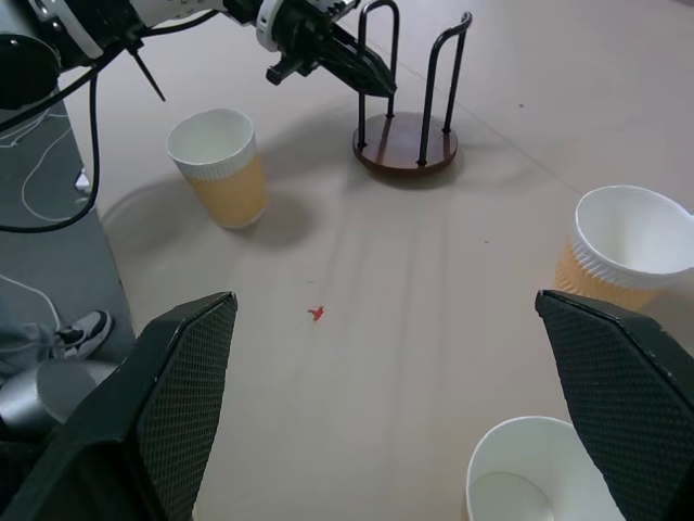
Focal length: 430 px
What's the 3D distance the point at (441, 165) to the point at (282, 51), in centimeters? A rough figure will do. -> Roughly 18 centimeters in a straight line.
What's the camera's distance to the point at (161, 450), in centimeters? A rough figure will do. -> Maybe 6 centimeters.
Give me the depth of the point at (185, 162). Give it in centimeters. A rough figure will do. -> 33 centimeters, roughly.
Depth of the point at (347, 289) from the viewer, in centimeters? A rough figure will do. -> Around 34 centimeters.
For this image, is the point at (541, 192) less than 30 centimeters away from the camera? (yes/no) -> No
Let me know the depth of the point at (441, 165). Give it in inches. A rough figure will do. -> Looks like 16 inches.
